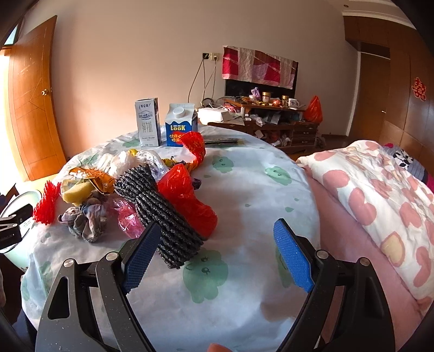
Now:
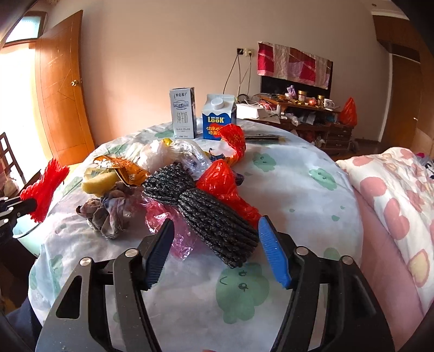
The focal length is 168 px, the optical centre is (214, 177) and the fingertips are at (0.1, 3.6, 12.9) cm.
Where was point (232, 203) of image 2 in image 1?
[189, 202]
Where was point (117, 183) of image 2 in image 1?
[93, 192]
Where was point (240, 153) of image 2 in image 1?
[199, 158]
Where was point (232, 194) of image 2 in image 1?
[190, 195]
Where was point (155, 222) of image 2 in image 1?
[125, 222]
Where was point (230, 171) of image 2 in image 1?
[186, 175]
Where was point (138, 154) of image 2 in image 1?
[108, 165]
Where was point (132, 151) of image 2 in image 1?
[103, 162]
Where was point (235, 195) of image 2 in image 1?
[192, 196]
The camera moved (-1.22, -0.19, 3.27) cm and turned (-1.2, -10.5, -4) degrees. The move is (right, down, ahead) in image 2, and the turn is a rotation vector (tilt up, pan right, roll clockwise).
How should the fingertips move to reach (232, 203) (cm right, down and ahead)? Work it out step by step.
Match in image 1: (189, 202)
Lens distortion: small
With the camera's turn undone = (189, 202) rotated by (1.2, 10.5, 4) degrees = (218, 197)
Disparity in x = 218 - 232 = -14 px
Pixels from centre = 218 - 214 = 4 px
Depth = (focal length · move right - pixels from centre · move ahead) / disparity = (168 · (-1.22) - 4 · 3.27) / (-14) = (-204.96 - 13.08) / (-14) = -218.04 / (-14) = 15.6 cm
Right of the camera = (x - centre x) · depth / focal length = (232 - 214) · 15.6 / 168 = 1.7 cm
Down from the camera = (y - centre y) · depth / focal length = (203 - 177) · 15.6 / 168 = 2.4 cm
Offset = (right, down, depth) - fingertips = (1.7, 2.4, 15.6) - (0.1, 3.6, 12.9) = (1.6, -1.2, 2.7) cm
Between the fingers? no
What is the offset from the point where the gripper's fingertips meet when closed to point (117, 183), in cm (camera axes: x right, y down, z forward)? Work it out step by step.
Match in image 1: (93, 192)
Lens distortion: too large to triangulate
Depth by eye ≈ 18.5 cm
Right of the camera ≈ -12.1 cm
Down from the camera ≈ 0.8 cm
Offset = (right, down, depth) - fingertips = (-12.1, 0.8, 18.5) - (0.1, 3.6, 12.9) = (-12.2, -2.8, 5.6) cm
Between the fingers? no
